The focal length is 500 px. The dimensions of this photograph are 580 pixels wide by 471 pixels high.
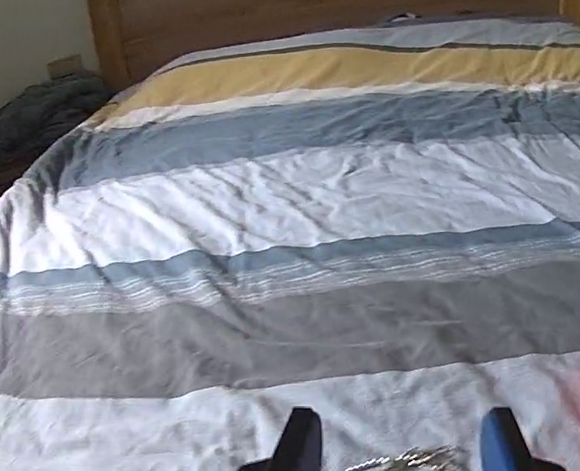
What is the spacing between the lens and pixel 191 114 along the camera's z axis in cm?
128.9

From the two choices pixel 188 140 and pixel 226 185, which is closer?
pixel 226 185

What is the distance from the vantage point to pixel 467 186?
759 millimetres

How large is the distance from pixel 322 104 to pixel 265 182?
403mm

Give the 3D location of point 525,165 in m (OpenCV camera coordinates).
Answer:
(0.401, -0.129, 0.795)

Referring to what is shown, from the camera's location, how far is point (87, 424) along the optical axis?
462mm

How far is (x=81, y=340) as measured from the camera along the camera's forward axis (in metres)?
0.586

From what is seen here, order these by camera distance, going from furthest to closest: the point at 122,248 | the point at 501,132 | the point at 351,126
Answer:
the point at 351,126
the point at 501,132
the point at 122,248

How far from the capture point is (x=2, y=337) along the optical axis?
60.9 cm

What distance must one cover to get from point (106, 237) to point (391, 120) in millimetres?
625

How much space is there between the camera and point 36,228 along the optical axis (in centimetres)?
89.5

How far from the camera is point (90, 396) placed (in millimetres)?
498

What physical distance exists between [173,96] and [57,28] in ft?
2.711

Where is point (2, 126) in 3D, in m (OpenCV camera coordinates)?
(-1.118, -0.431, 1.663)

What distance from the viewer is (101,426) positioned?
45.8cm

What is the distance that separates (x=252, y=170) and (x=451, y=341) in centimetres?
55.6

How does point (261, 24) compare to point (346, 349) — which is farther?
point (261, 24)

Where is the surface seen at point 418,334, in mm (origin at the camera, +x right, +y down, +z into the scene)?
(128, 100, 486)

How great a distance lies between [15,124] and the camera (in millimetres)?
1653

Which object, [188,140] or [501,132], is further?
[188,140]

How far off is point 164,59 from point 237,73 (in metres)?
0.527

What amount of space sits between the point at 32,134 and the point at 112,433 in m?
1.528

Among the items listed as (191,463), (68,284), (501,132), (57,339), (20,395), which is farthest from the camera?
(501,132)
